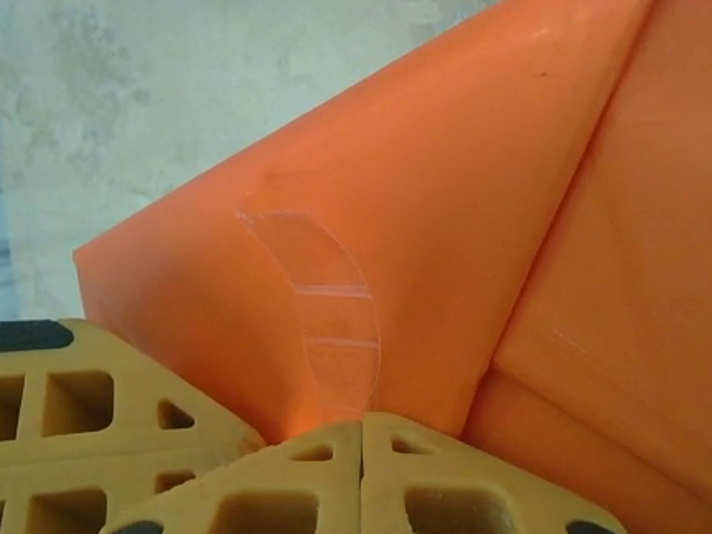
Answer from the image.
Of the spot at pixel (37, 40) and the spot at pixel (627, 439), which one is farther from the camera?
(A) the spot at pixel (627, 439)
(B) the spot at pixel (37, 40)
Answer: B
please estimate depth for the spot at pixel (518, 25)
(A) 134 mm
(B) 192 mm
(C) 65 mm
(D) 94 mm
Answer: C
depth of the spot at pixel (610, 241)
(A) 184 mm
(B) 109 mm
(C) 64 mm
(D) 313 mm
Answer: C
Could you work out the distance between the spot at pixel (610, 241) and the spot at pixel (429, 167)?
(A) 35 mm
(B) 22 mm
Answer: B
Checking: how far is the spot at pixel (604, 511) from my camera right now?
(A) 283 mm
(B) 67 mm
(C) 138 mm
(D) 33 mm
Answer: B
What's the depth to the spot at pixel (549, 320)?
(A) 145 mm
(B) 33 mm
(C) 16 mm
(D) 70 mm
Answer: D
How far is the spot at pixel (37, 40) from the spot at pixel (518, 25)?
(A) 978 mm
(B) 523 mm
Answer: B
